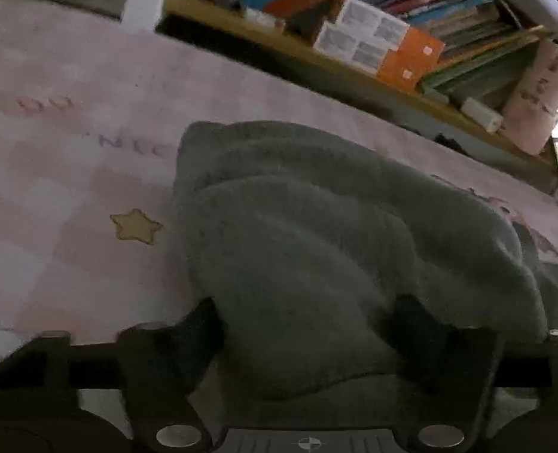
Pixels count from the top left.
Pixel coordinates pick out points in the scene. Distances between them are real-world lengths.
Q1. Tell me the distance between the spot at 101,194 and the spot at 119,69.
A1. Somewhere around 18.1cm.

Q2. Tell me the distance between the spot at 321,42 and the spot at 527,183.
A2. Somewhere around 40.1cm.

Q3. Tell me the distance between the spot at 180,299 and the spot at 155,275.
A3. Somewhere around 1.7cm.

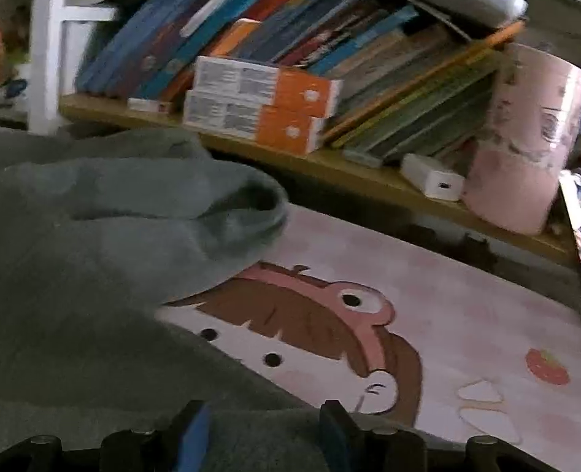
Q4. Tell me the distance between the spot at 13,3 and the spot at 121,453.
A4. Somewhere around 104.9cm.

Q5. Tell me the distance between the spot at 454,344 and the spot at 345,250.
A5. Somewhere around 12.2cm.

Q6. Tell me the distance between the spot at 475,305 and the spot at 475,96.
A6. Somewhere around 22.4cm.

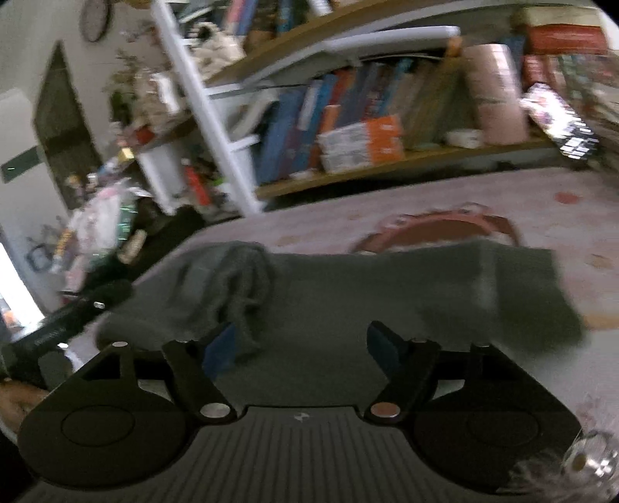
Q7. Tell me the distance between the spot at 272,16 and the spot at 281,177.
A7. Somewhere around 38.1cm.

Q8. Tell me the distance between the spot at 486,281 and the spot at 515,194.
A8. Somewhere around 23.1cm.

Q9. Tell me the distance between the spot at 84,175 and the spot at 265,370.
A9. Somewhere around 209.8cm.

